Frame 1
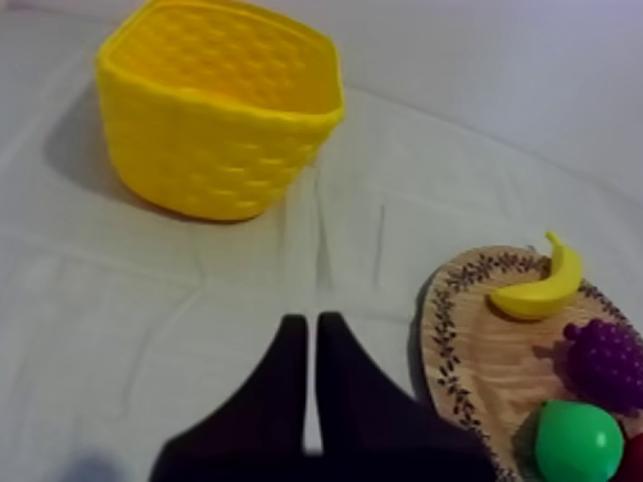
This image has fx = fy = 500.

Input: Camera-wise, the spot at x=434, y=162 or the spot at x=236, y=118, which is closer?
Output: spot at x=236, y=118
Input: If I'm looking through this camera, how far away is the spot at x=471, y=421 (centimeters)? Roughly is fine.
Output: 34
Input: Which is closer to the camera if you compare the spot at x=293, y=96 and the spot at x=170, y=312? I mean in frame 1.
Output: spot at x=170, y=312
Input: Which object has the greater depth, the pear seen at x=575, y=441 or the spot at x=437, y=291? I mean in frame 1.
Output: spot at x=437, y=291
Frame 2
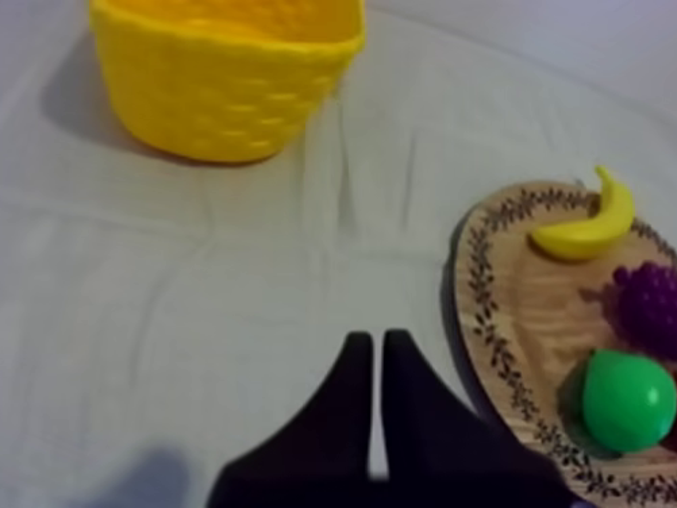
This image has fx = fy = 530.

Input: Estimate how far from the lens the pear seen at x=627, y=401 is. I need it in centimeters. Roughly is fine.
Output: 29
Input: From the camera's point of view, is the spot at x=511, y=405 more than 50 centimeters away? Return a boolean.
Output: False
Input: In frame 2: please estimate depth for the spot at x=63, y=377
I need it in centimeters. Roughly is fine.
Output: 26
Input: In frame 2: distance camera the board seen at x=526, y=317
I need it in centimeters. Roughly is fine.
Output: 38
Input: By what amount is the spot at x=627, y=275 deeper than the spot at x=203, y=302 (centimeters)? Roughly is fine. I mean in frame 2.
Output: 8
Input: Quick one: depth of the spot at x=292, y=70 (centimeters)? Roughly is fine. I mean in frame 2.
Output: 32
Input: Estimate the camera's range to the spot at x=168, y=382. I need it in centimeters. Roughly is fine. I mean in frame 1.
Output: 30
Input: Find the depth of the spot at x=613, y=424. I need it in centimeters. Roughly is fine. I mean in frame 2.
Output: 29
